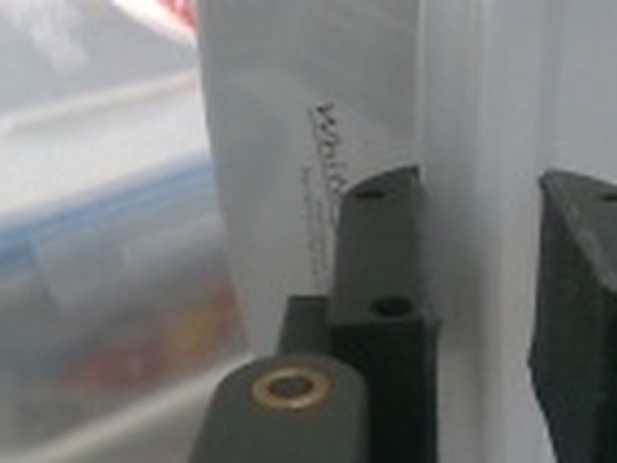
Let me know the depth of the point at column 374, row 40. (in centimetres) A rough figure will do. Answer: Approximately 13 centimetres.
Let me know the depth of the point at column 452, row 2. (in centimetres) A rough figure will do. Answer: Somewhere near 11 centimetres.
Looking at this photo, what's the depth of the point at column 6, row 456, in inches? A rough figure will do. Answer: The camera is 8 inches from the point at column 6, row 456.
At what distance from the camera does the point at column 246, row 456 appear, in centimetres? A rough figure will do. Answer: Roughly 7 centimetres from the viewpoint.
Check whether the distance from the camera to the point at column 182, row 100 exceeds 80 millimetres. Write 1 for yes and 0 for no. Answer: 1
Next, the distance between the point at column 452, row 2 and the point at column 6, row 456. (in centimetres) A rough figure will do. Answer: ~14 centimetres
